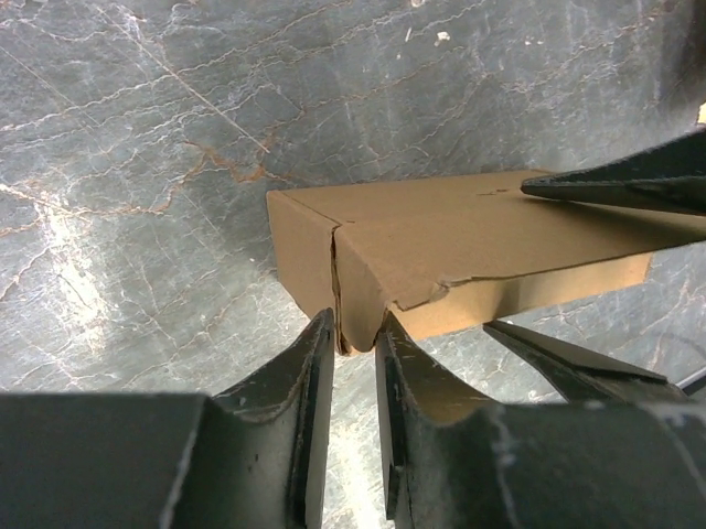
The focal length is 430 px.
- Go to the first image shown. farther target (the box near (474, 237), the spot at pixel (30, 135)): the spot at pixel (30, 135)
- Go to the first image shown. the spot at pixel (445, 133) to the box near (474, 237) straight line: 13 cm
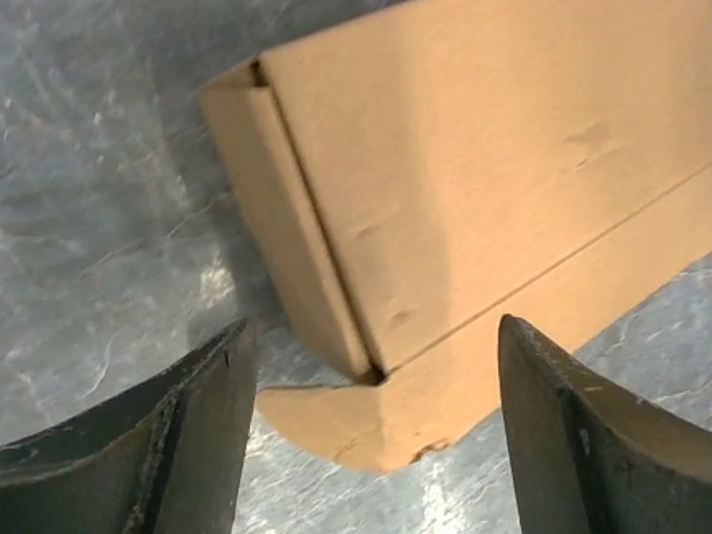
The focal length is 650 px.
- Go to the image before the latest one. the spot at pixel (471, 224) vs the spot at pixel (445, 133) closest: the spot at pixel (471, 224)
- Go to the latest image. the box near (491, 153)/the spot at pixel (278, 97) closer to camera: the spot at pixel (278, 97)
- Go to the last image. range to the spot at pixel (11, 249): 18 cm
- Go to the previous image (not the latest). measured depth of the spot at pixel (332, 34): 22 cm
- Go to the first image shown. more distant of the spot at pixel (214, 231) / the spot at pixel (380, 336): the spot at pixel (214, 231)
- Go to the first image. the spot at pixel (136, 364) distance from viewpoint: 22 cm
